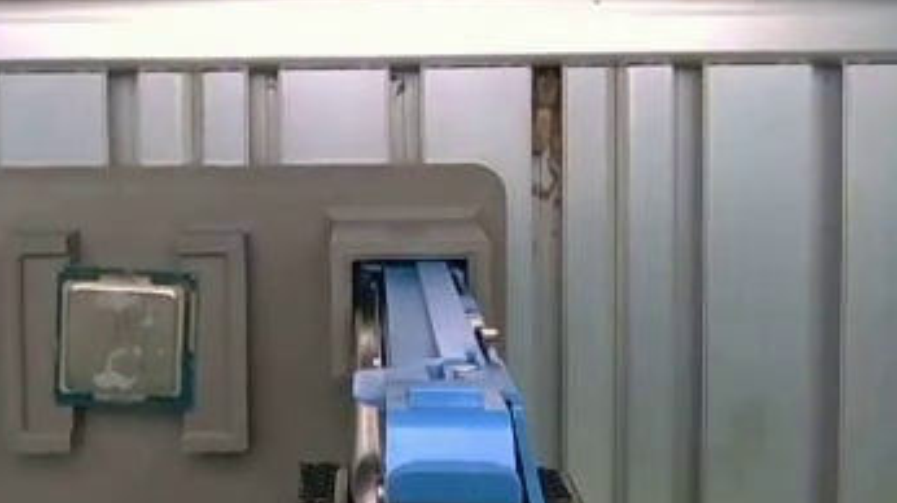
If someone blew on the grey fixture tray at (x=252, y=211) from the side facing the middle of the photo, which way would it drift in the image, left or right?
left
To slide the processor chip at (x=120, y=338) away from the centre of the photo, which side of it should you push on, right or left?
right
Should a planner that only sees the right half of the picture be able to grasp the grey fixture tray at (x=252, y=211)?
no
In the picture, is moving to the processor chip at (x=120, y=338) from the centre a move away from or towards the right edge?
away from
